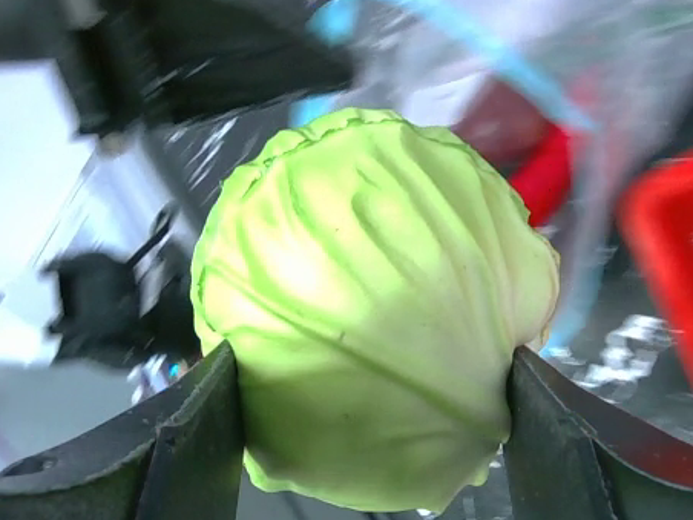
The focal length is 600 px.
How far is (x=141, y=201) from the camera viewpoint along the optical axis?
67.2 centimetres

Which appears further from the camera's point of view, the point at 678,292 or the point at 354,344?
the point at 678,292

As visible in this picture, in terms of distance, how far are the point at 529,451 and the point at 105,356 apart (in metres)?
0.432

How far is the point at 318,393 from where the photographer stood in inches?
4.64

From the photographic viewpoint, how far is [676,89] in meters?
0.351

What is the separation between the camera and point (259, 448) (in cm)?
12.7

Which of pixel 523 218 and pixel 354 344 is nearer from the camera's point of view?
pixel 354 344

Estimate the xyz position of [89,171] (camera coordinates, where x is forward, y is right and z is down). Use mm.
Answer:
(748, -311, -108)

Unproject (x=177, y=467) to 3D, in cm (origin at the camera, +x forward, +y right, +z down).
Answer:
(8.6, -2.4, 2.9)

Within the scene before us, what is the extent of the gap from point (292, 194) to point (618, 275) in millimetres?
291

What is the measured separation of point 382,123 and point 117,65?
116 mm

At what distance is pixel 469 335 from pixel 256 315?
4.3cm

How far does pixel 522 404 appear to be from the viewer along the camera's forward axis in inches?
4.44

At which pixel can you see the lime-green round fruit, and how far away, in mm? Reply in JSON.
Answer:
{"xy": [374, 313], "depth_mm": 115}

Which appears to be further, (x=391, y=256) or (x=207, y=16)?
(x=207, y=16)

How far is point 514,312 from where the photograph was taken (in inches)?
5.01

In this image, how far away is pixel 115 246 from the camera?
688mm

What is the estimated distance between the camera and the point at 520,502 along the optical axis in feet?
0.377
